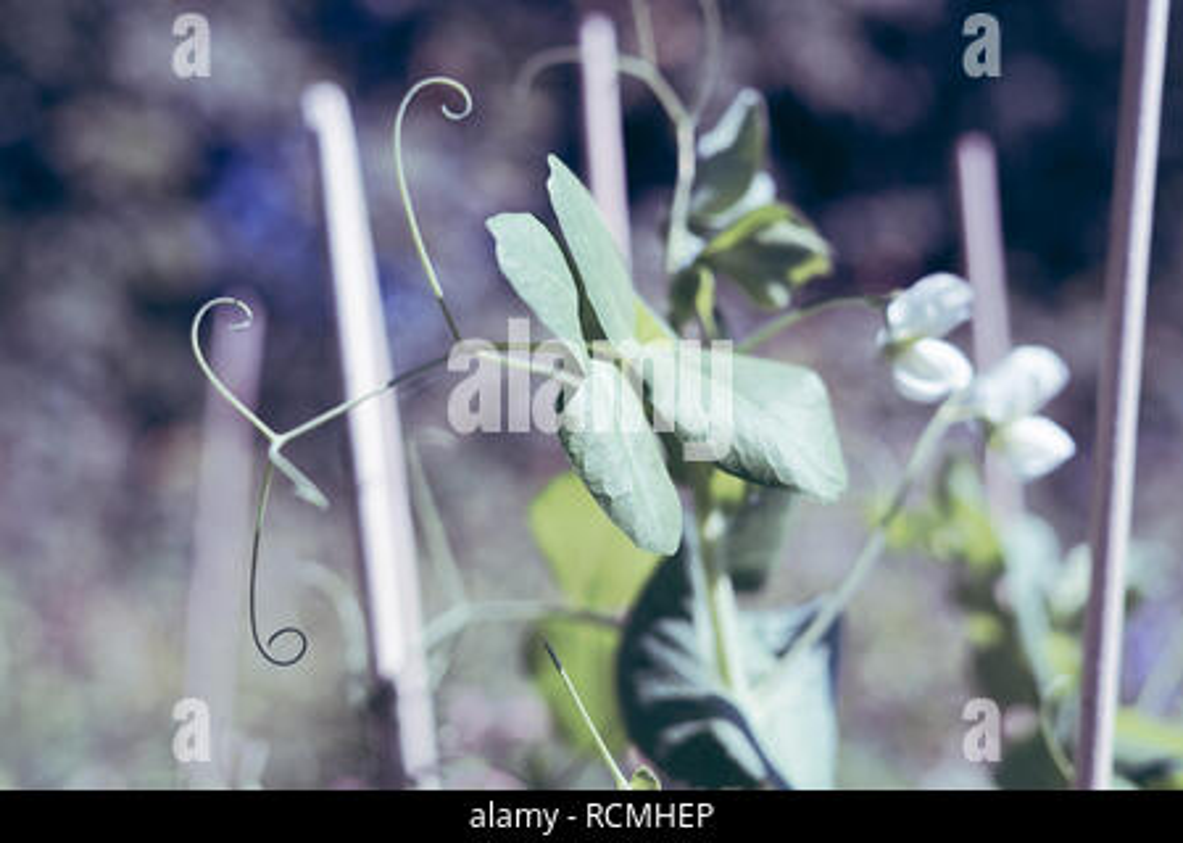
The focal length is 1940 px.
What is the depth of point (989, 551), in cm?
59.6
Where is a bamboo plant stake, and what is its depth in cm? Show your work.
Location: (378, 457)
Edges: (325, 82), (414, 783)
Size in pixels = √((414 − 325)² + (783 − 82)²) = 707 px
Real size ≈ 19.0 cm
Depth = focal length × real size / size in pixels = 1940 × 19.0 / 707 = 52.1 cm
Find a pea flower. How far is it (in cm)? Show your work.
Location: (1020, 409)
Edges: (1015, 349), (1034, 478)
Size in pixels = √((1034 − 1015)² + (478 − 349)²) = 130 px
Real size ≈ 3.3 cm
Depth = focal length × real size / size in pixels = 1940 × 3.3 / 130 = 49.2 cm
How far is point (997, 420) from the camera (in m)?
0.500
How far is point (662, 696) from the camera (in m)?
0.509
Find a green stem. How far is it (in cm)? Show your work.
Location: (873, 538)
Edges: (768, 680), (952, 401)
Size in pixels = √((952 − 768)² + (680 − 401)²) = 334 px
Real size ≈ 8.9 cm
Depth = focal length × real size / size in pixels = 1940 × 8.9 / 334 = 51.7 cm
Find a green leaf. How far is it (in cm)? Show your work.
Location: (586, 586)
Edges: (578, 478), (591, 754)
Size in pixels = √((591 − 578)² + (754 − 478)²) = 276 px
Real size ≈ 8.2 cm
Depth = focal length × real size / size in pixels = 1940 × 8.2 / 276 = 57.6 cm
